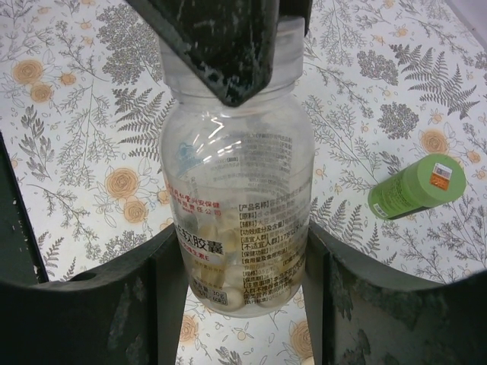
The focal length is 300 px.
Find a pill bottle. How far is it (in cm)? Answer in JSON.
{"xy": [434, 182], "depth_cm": 28.4}
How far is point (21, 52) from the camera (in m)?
0.417
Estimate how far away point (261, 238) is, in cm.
9.3
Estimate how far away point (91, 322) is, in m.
0.054
